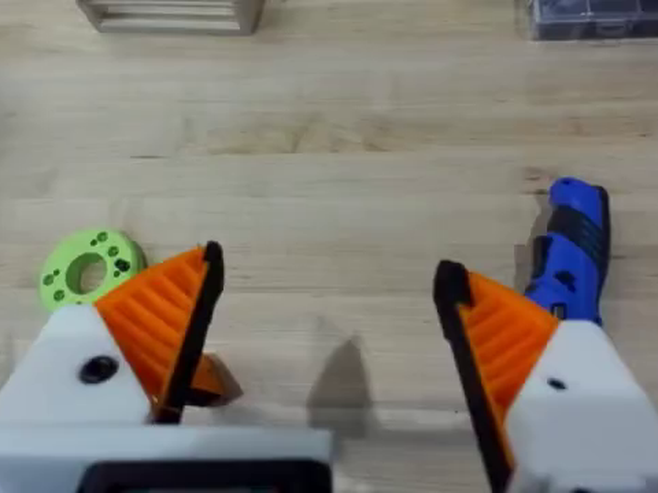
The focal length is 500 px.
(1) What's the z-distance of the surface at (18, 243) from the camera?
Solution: 0.47 m.
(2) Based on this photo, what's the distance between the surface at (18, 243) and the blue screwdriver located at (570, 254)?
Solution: 0.48 m.
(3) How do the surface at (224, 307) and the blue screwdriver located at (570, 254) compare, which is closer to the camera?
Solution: The blue screwdriver located at (570, 254).
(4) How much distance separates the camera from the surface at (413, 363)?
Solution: 0.39 m.
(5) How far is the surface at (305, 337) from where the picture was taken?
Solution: 0.41 m.
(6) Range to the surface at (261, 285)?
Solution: 0.43 m.
